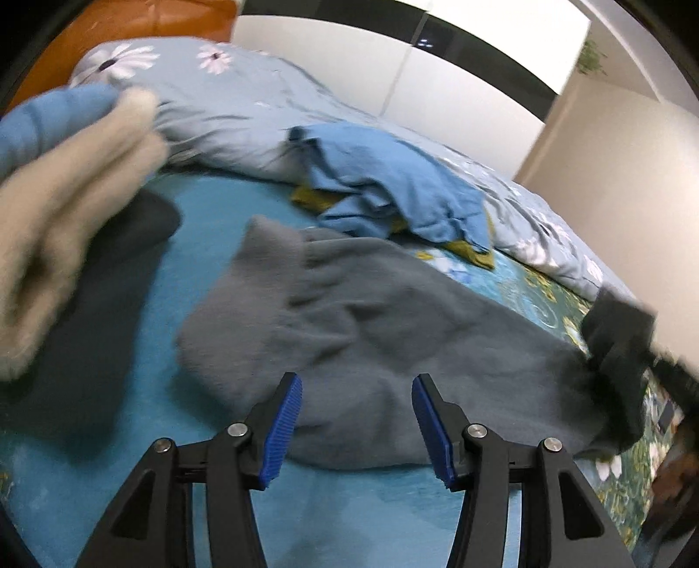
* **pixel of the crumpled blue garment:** x=393, y=184
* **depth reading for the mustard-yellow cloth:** 38.1 centimetres
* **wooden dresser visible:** no
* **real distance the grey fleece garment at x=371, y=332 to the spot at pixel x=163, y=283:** 18.9 centimetres
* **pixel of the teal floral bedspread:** x=210, y=245
